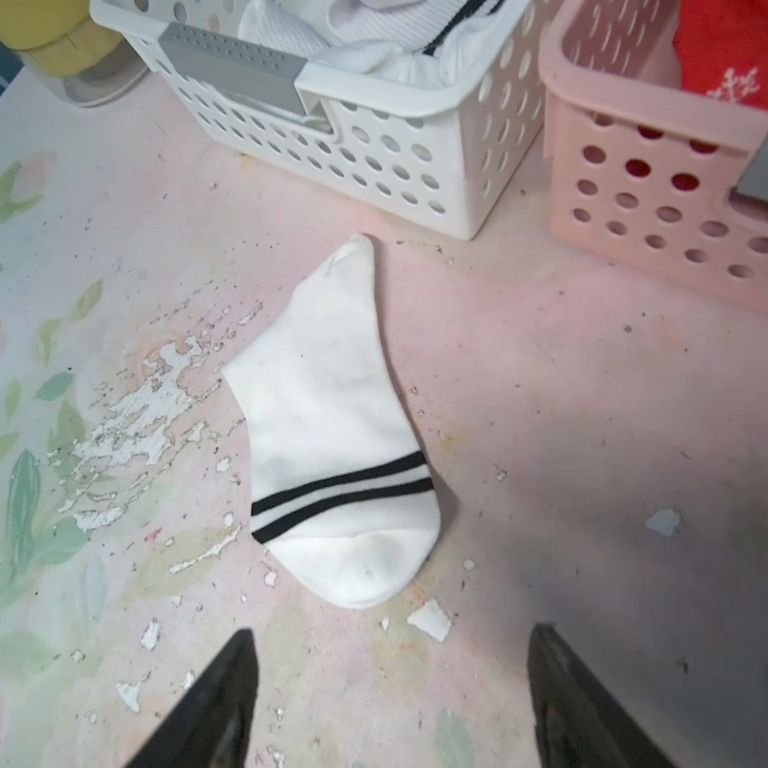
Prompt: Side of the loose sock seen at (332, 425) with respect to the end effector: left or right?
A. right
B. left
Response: B. left

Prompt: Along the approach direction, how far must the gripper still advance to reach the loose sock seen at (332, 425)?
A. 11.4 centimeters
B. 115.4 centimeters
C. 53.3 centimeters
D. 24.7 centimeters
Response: A. 11.4 centimeters

